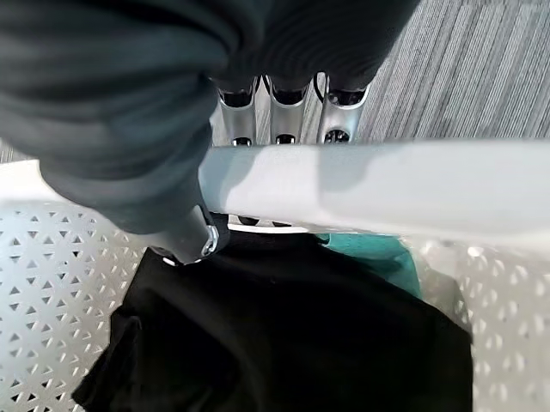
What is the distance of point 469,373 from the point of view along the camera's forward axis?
15.2cm

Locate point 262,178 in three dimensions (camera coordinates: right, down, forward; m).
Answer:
(0.000, -0.013, 0.089)

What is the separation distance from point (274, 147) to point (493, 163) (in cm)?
5.7

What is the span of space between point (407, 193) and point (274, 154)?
0.132 ft

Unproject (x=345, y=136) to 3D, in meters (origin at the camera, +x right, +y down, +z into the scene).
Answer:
(0.040, -0.040, 0.129)

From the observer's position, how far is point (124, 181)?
0.061 m

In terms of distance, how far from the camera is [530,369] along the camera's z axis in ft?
0.374

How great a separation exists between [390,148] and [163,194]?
0.060 meters

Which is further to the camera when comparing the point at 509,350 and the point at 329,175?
the point at 509,350

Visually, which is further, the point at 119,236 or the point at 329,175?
the point at 119,236

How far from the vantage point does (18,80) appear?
37mm

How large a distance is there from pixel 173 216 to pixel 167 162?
0.023 meters

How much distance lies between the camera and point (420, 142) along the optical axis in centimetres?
6.9

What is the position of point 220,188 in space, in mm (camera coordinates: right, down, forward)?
(-15, -11, 96)

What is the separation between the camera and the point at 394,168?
0.070 metres

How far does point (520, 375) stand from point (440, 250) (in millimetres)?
81

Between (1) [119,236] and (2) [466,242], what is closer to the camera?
(2) [466,242]

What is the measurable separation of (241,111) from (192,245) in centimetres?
7.8

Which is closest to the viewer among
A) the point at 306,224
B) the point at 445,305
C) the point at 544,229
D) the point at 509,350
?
the point at 544,229

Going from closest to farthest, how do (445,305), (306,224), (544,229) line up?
(544,229), (306,224), (445,305)

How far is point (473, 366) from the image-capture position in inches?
5.83

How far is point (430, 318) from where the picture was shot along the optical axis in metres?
0.176

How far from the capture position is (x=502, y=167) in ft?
0.201
